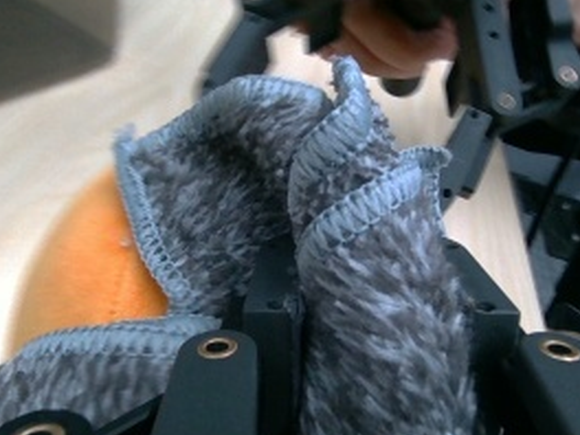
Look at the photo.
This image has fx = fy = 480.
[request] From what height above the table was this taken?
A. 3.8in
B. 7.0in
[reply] B
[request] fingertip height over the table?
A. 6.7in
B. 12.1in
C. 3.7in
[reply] C
